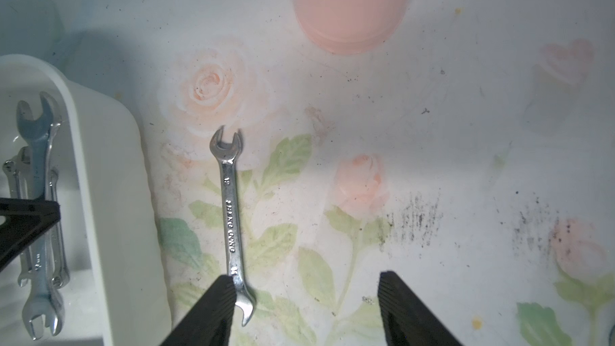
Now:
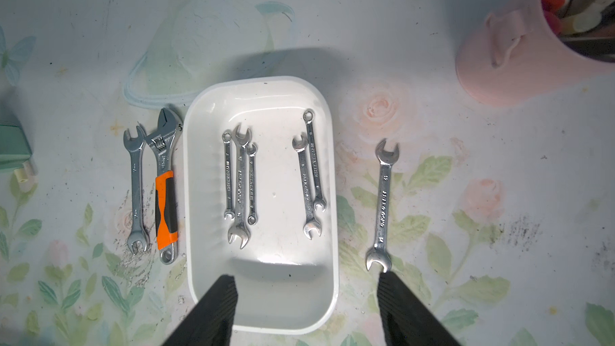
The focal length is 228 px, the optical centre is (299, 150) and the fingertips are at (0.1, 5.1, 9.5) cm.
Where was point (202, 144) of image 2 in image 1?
out of view
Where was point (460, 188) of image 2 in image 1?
[328, 175]
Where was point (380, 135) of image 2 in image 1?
[215, 123]
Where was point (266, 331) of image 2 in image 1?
out of view
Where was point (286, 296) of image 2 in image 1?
out of view
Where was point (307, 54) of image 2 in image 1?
[108, 31]
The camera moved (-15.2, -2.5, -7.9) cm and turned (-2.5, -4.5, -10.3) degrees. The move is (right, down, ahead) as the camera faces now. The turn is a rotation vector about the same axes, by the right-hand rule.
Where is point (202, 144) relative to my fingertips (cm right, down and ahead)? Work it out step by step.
In image 1: out of view, so can't triangulate
Depth ≈ 28.6 cm
Right of the camera = (x − centre x) × depth / focal length = (202 − 299) × 28.6 / 228 = -12.2 cm
Down from the camera = (y − centre y) × depth / focal length = (144 − 150) × 28.6 / 228 = -0.8 cm
From the fingertips = (right, down, depth) − fingertips = (-12.2, -0.8, 28.6) − (0.1, 5.1, 9.5) = (-12.3, -5.9, 19.1) cm
Between the fingers? no
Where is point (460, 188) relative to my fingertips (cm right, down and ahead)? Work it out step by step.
In image 1: (328, 175)
Lens distortion: small
Corrected for the turn = (328, 175) rotated by (2.5, 4.5, 10.3) degrees = (342, 172)
Disparity in x = 342 − 460 = -118 px
Pixels from centre = 342 − 299 = 43 px
Depth = (focal length × move right − pixels from centre × move ahead) / disparity = (228 × (-15.2) − 43 × (-7.9)) / (-118) = (-3465.6 − (-339.7)) / (-118) = -3125.9 / (-118) = 26.5 cm
Right of the camera ≈ 18.8 cm
Down from the camera ≈ 4.1 cm
From the fingertips = (right, down, depth) − fingertips = (18.8, 4.1, 26.5) − (0.1, 5.1, 9.5) = (18.7, -1.0, 17.0) cm
Between the fingers? no
